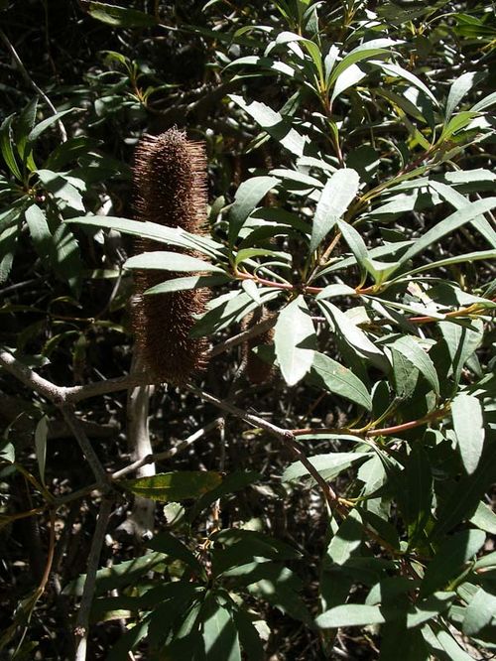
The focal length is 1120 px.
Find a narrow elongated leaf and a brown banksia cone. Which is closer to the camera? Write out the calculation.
Narrow elongated leaf: at (151, 231), depth ≈ 58.9 cm
Brown banksia cone: at (171, 208), depth ≈ 65.4 cm
Depths: 58.9 < 65.4
Closer to the camera: narrow elongated leaf
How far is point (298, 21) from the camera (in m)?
0.775
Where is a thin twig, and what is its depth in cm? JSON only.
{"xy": [276, 433], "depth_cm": 68.5}
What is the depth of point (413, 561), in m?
0.638
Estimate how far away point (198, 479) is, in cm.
69.5
